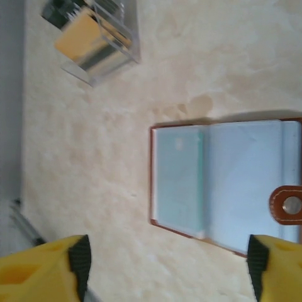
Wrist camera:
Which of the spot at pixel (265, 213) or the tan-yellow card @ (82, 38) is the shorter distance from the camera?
spot at pixel (265, 213)
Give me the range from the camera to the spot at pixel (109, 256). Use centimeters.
33.5
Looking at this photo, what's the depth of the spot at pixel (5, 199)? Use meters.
0.692
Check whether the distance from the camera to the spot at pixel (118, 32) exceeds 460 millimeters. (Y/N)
N
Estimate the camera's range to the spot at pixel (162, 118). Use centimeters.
25.4
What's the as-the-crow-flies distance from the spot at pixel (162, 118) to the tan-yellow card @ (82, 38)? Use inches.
5.3
